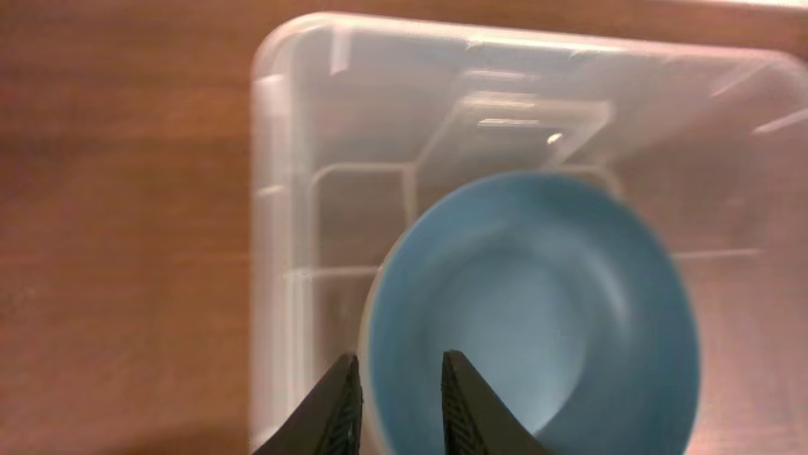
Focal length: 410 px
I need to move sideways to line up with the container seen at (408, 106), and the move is 2mm to the right.
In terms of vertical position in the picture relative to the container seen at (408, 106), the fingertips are further down.
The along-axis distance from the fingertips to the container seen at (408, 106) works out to 154mm.
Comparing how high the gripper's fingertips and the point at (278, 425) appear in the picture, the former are higher.
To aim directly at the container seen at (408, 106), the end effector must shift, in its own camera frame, up.
